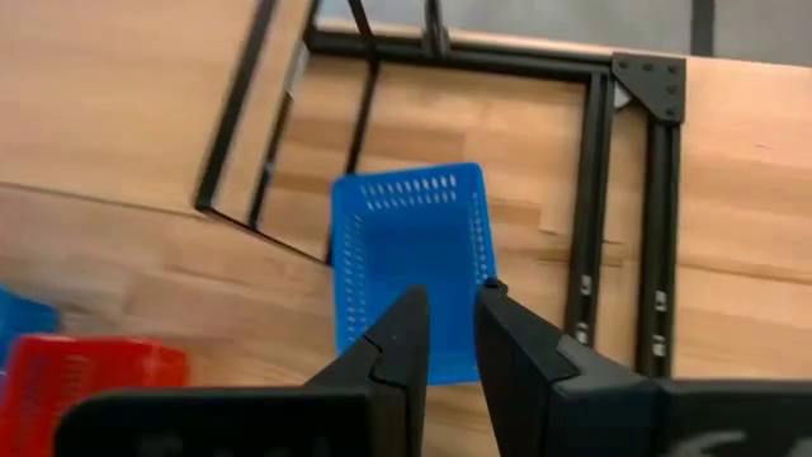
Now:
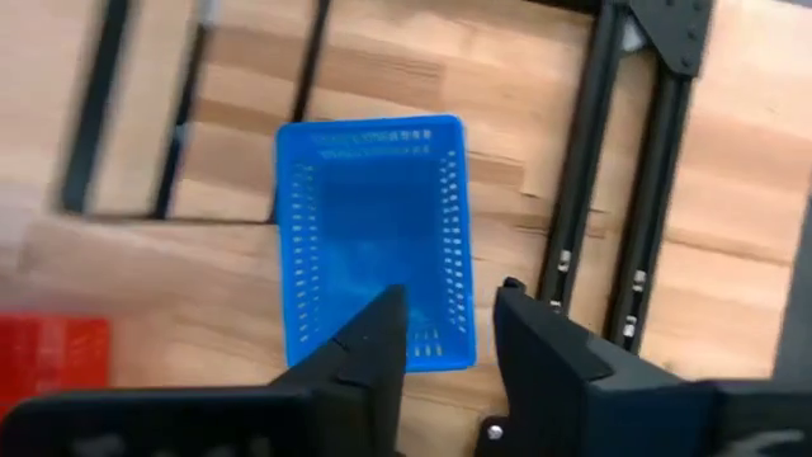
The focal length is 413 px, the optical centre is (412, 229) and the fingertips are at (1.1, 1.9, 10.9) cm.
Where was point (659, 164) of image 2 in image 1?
[662, 196]
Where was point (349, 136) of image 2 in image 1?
[390, 184]
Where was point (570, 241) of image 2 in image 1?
[589, 267]
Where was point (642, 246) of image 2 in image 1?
[658, 269]
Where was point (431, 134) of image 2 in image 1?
[456, 179]
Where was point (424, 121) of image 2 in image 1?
[449, 168]
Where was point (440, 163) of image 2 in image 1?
[467, 204]
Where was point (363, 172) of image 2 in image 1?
[402, 218]
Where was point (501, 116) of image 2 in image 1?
[517, 169]
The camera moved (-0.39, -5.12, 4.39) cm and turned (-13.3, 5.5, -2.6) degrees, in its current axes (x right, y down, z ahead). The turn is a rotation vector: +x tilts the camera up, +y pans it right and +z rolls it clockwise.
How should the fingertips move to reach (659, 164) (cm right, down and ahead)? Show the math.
Same point in image 1: (662, 196)
Lens distortion: small
Corrected for the turn = (662, 196) rotated by (13.3, -5.5, 2.6) degrees = (623, 111)
Parallax in y = 111 − 164 = -53 px
Pixels from centre = 111 − 229 = -118 px
Depth = (focal length × move down − pixels from centre × move ahead) / parallax = (413 × (-5.12) − (-118) × 4.39) / (-53) = (-2114.56 − (-518.02)) / (-53) = -1596.54 / (-53) = 30.1 cm
Right of the camera ≈ 18.2 cm
Down from the camera ≈ -4.8 cm
From the fingertips = (right, down, depth) − fingertips = (18.2, -4.8, 30.1) − (1.1, 1.9, 10.9) = (17.1, -6.7, 19.2) cm
Would closing now pinch that exact spot? no
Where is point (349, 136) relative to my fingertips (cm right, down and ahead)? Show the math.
Same point in image 1: (390, 184)
Lens distortion: small
Corrected for the turn = (390, 184) rotated by (13.3, -5.5, 2.6) degrees = (352, 80)
Parallax in y = 80 − 136 = -56 px
Pixels from centre = 80 − 229 = -149 px
Depth = (focal length × move down − pixels from centre × move ahead) / parallax = (413 × (-5.12) − (-149) × 4.39) / (-56) = (-2114.56 − (-654.11)) / (-56) = -1460.45 / (-56) = 26.1 cm
Right of the camera = (x − centre x) × depth / focal length = (349 − 412) × 26.1 / 413 = -4.0 cm
Down from the camera = (y − centre y) × depth / focal length = (136 − 229) × 26.1 / 413 = -5.9 cm
From the fingertips = (right, down, depth) − fingertips = (-4.0, -5.9, 26.1) − (1.1, 1.9, 10.9) = (-5.1, -7.8, 15.2) cm
Would closing now pinch that exact spot? no
